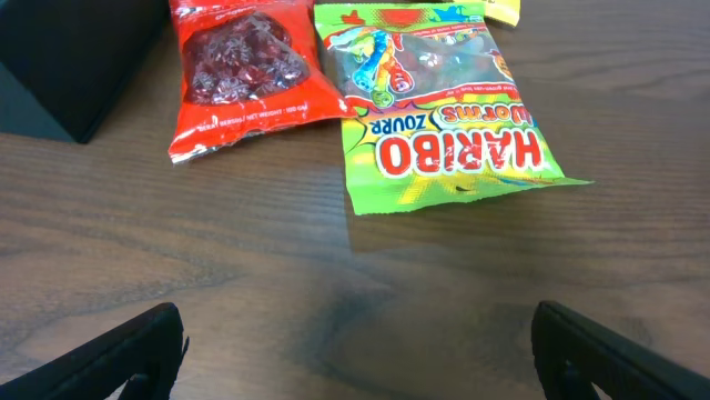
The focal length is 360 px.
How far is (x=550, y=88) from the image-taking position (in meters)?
0.277

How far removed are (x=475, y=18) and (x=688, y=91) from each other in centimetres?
18.1

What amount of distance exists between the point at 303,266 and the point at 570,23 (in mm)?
325

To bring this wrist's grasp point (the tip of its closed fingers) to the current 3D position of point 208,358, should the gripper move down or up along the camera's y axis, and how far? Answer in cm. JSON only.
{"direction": "down", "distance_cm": 3.9}

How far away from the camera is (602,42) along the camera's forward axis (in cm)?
31.2

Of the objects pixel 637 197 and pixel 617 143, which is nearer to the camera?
pixel 637 197

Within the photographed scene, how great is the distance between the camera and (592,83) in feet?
0.930

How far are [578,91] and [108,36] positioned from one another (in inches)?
13.27

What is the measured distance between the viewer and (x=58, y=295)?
174mm

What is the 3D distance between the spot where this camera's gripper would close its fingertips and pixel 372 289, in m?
0.094

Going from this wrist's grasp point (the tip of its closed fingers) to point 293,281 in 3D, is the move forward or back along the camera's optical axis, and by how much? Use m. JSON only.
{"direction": "forward", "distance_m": 0.091}

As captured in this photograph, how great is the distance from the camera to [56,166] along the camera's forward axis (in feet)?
0.691

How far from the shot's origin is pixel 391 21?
0.275 meters

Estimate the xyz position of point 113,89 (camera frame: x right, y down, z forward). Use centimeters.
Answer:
(-16.1, -7.4, 24.1)

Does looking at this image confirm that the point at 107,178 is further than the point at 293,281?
Yes

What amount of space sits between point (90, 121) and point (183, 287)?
0.431 feet

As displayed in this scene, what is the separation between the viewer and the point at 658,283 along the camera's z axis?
200 millimetres

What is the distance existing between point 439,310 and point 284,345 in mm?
79

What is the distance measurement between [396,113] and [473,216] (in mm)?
78

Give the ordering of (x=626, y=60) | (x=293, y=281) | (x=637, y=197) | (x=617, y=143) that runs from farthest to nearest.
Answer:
(x=626, y=60), (x=617, y=143), (x=637, y=197), (x=293, y=281)

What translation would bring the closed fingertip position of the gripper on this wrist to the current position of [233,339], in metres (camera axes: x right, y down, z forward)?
(-0.056, 0.032, 0.075)

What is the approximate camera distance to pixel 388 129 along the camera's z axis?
21.8 cm

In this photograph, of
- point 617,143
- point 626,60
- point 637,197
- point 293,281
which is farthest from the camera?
point 626,60

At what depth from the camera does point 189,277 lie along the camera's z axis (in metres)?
0.183

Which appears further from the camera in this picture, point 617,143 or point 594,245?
point 617,143

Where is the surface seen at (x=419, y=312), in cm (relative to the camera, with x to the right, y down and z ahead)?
(3.5, 5.8, 18.3)

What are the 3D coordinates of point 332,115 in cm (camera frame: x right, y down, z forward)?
(-1.2, -5.0, 21.8)
